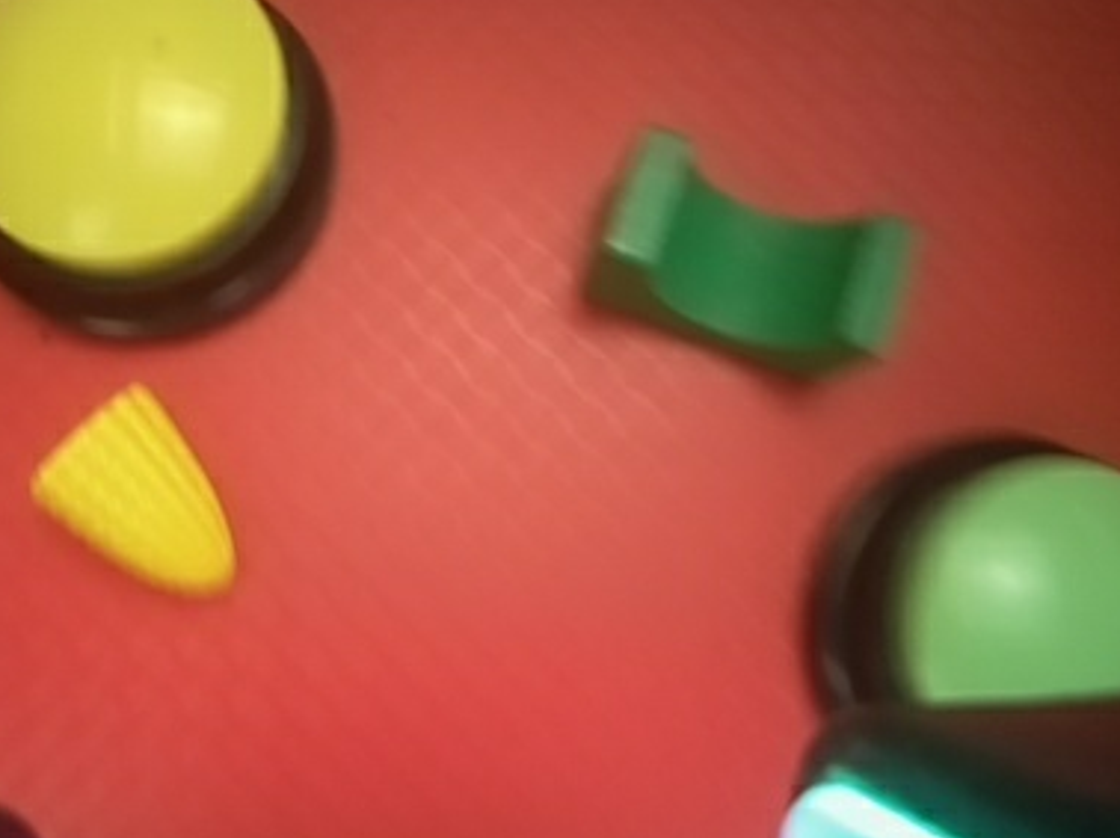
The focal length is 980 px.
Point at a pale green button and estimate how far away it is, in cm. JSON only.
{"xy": [1062, 587], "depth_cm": 18.0}
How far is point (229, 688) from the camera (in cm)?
21.0
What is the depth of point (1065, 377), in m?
0.223
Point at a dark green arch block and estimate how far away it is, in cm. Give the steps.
Position in the image: (757, 282)
Edge pixels: (607, 209), (893, 316)
Span in pixels = √((893 − 607)² + (316 − 209)²) = 305 px
Real span ≈ 6.1 cm
Depth = focal length × real span / span in pixels = 980 × 6.1 / 305 = 19.6 cm
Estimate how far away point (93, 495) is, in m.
0.196
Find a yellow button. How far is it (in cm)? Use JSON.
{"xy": [122, 102], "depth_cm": 18.8}
